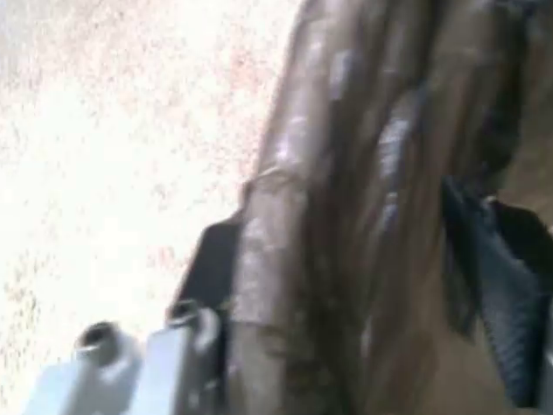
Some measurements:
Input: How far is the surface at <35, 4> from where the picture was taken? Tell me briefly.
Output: 20.5 inches, roughly.
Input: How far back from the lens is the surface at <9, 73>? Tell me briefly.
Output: Maybe 19.5 inches.
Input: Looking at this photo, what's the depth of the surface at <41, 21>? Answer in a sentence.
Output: The camera is 20.0 inches from the surface at <41, 21>.
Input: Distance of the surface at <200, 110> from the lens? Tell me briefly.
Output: Depth: 16.7 inches.
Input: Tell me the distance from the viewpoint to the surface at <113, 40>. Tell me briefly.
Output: About 18.8 inches from the camera.
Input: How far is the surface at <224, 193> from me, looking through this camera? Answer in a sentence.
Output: Its depth is about 15.4 inches.
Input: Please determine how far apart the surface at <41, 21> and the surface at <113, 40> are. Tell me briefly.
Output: Close to 3.8 inches.
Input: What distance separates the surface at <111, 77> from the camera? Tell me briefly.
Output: Approximately 18.2 inches.
